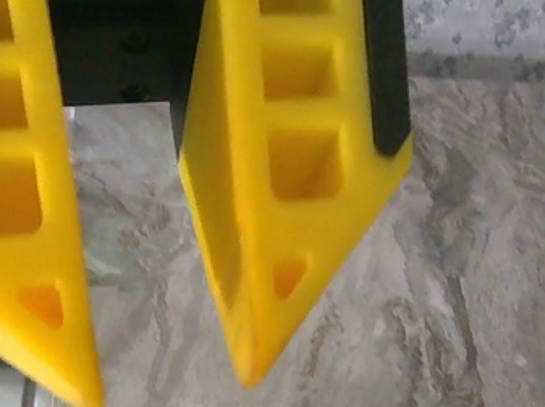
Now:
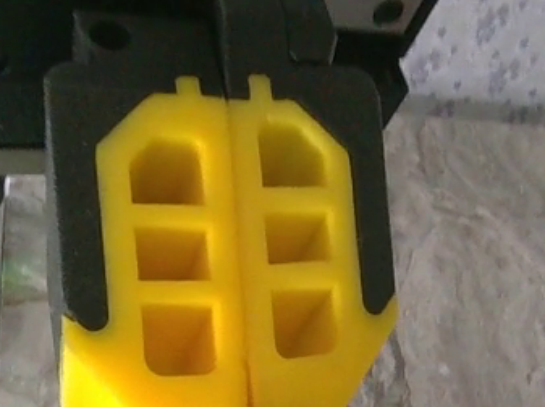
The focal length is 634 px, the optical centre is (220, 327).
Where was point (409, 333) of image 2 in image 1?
[484, 321]
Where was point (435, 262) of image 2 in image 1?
[515, 243]
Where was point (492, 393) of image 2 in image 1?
out of view
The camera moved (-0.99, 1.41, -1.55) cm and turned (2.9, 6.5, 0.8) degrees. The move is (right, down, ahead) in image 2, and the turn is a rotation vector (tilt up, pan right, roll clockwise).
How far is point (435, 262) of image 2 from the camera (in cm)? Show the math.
In image 1: (515, 243)
Lens distortion: small
Without the rotation = (515, 243) rotated by (-2.9, -6.5, -0.8) degrees = (429, 275)
Parallax in y = 275 - 262 = 13 px
Pixels from centre = 275 - 327 = -52 px
Depth = (focal length × move down - pixels from centre × move ahead) / parallax = (634 × 1.41 - (-52) × (-1.55)) / 13 = (893.94 - 80.6) / 13 = 813.34 / 13 = 62.6 cm
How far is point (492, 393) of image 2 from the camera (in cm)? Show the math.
In image 1: out of view, so can't triangulate
Depth ≈ 53.7 cm
